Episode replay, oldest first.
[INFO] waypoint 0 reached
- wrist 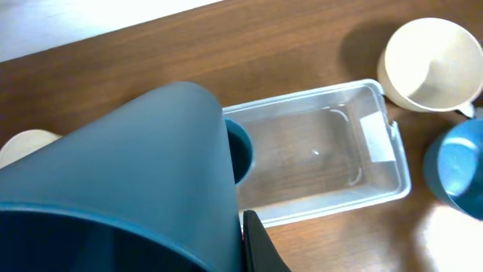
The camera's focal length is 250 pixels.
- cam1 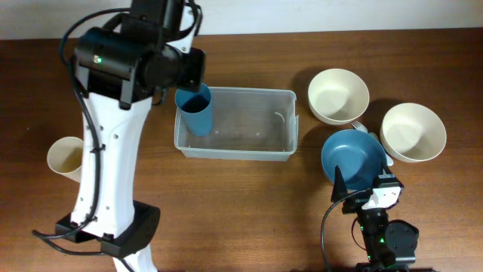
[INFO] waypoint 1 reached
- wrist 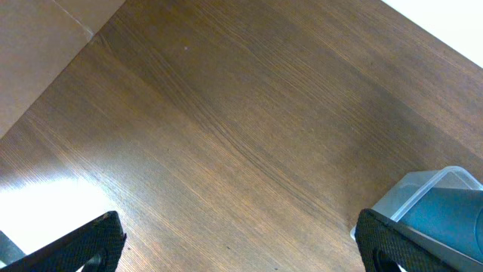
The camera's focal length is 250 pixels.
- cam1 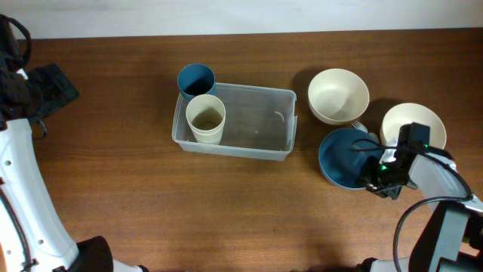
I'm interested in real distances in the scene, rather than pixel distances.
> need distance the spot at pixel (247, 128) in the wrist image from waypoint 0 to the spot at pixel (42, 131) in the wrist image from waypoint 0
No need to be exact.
approximately 32 centimeters
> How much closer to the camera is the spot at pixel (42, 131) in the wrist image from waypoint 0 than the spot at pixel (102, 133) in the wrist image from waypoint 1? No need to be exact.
15 centimeters
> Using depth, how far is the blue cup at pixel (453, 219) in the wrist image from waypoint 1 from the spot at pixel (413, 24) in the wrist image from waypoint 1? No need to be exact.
approximately 38 centimeters
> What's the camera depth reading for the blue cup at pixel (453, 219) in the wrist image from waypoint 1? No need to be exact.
approximately 29 centimeters
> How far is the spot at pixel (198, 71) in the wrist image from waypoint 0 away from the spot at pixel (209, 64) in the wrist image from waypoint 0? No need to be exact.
approximately 3 centimeters
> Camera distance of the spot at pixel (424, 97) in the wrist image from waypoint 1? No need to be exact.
approximately 46 centimeters
